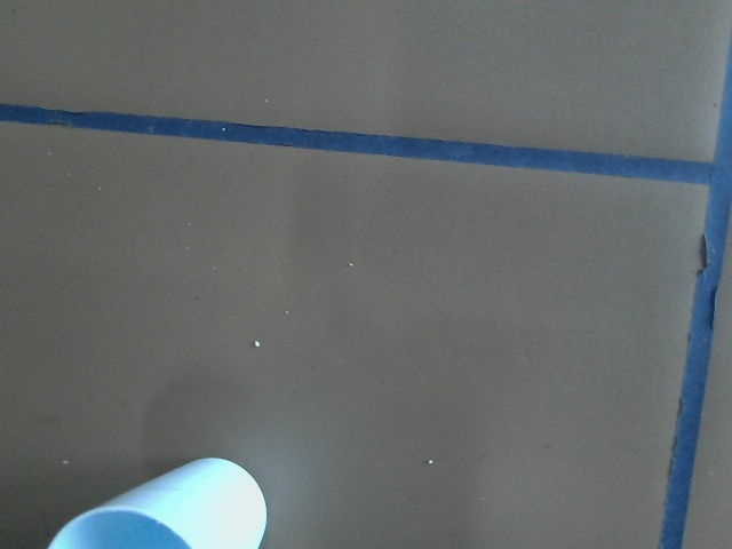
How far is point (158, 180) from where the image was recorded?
287 millimetres

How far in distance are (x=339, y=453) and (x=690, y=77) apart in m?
0.250

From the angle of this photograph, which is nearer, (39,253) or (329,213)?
(329,213)

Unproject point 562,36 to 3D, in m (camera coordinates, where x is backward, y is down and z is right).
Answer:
(-0.254, -0.114, 0.093)

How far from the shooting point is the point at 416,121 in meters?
0.265

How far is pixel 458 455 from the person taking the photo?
266 mm

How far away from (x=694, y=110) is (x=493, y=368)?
0.154 metres

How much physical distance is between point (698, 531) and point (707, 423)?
2.04 inches

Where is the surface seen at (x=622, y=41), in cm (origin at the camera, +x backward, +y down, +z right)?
(-25.0, -10.9, 12.1)

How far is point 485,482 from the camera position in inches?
10.39

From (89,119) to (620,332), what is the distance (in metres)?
0.300

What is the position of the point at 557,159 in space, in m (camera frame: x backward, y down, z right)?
(-0.255, -0.055, 0.092)

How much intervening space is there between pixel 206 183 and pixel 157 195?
2.9cm

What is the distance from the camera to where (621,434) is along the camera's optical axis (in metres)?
0.254

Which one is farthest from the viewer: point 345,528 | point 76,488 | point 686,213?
point 76,488

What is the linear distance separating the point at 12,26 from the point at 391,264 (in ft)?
0.839

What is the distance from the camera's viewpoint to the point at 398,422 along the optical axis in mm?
270

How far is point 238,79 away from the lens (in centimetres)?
27.9

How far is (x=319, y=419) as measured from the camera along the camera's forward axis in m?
0.276

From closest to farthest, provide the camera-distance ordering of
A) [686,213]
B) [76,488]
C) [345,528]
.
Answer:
[686,213] < [345,528] < [76,488]

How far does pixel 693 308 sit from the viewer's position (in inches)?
9.75

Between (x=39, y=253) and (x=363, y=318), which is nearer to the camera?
(x=363, y=318)

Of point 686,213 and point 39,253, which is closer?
point 686,213
